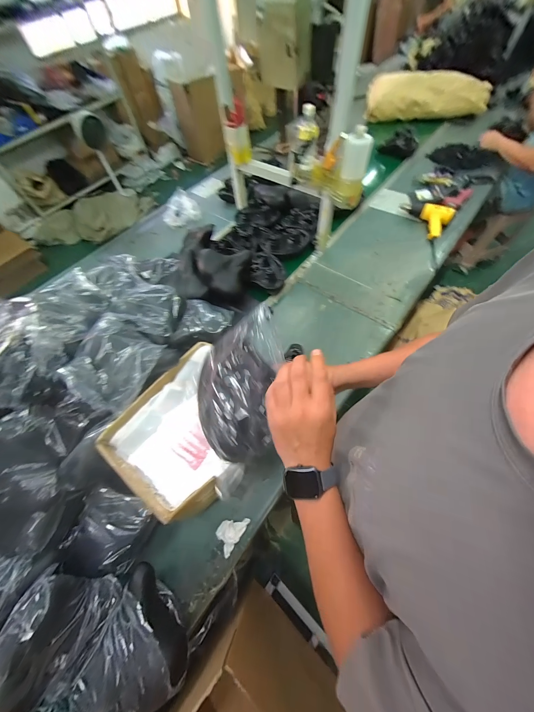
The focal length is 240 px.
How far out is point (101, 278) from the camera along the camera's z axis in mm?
933

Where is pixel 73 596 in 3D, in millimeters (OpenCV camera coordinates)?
(-445, 551, 551)

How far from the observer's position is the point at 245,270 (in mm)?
1094

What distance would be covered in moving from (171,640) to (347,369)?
2.449 ft

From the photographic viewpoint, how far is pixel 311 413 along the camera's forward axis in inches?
11.75

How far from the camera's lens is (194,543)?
713mm

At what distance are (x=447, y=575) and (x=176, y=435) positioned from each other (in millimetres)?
699

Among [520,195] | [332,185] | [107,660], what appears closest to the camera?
[107,660]

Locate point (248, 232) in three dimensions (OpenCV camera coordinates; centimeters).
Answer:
(-9.8, -64.3, 125.2)

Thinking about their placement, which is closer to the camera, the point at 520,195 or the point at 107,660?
the point at 107,660

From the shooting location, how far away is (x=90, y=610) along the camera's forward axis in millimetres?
551

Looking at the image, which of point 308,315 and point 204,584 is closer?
point 204,584

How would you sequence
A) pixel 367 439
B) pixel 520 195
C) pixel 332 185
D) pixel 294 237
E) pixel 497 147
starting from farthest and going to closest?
pixel 520 195 → pixel 497 147 → pixel 294 237 → pixel 332 185 → pixel 367 439

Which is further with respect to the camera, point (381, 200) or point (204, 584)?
point (381, 200)

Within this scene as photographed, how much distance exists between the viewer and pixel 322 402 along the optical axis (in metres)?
0.30

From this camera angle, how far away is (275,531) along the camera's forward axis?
1.34 metres

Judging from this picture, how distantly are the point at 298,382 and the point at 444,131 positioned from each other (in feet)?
8.91

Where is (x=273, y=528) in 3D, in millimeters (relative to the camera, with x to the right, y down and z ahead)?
(36, 971, 1350)

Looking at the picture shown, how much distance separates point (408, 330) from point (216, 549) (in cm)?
148.9

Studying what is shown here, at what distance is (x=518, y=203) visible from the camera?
1.83 m

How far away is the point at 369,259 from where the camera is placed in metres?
1.23

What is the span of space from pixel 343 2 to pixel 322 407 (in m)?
2.30

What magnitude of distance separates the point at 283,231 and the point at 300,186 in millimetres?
247
